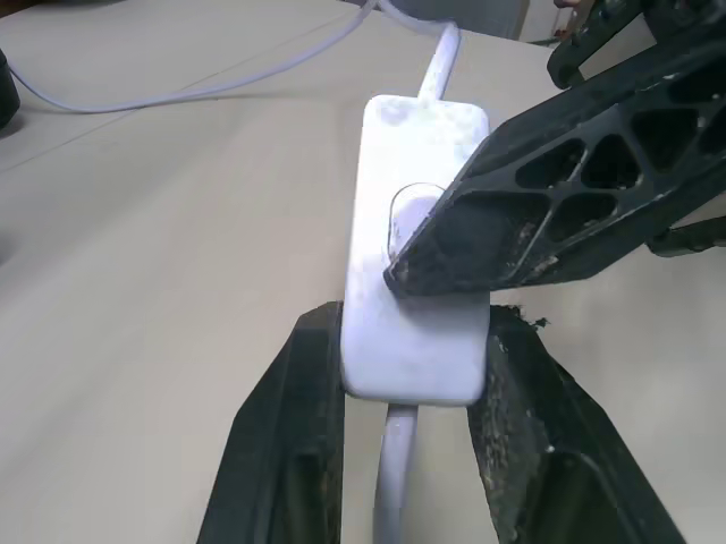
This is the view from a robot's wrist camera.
[request] Which of the spot at pixel [118, 245] and the spot at pixel [360, 197] is at the greater distance from the camera?
[reply] the spot at pixel [118, 245]
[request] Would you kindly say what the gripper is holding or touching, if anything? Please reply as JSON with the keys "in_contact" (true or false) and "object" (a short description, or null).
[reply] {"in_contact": true, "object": "white rectangular switch on a cord"}
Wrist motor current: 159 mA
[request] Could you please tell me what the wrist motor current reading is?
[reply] The wrist motor current is 159 mA.
[request] How distant is the spot at pixel [118, 245] from the switch at [413, 340]?
[reply] 7.6 in
[request] Give the depth of the switch at [413, 340] relative to the camera.
[reply] 3.0 in
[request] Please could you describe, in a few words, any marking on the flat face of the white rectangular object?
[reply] A rounded outline around the button.
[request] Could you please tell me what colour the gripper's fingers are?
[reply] The gripper's fingers are black.
